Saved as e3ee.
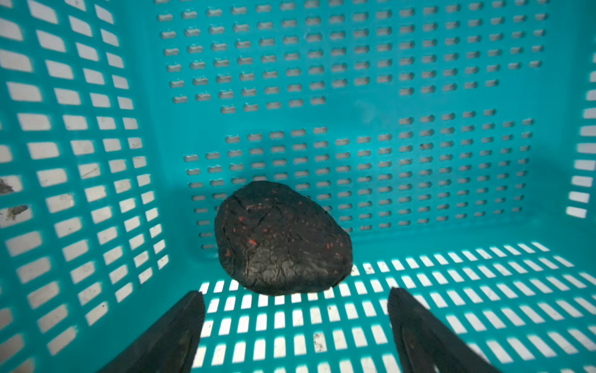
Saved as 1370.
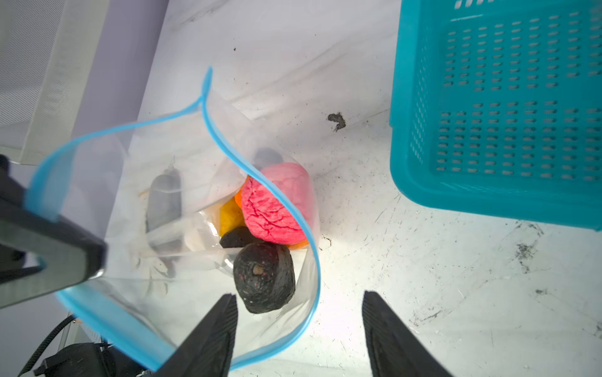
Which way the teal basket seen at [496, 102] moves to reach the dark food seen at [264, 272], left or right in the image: left.
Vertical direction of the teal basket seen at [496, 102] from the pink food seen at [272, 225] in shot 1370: up
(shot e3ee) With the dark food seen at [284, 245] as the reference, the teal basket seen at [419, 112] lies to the right in the picture.
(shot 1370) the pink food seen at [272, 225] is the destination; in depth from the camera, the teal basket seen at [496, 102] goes closer
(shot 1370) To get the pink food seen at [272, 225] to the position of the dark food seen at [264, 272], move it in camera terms 0.007 metres left, 0.034 metres down and 0.001 metres forward.
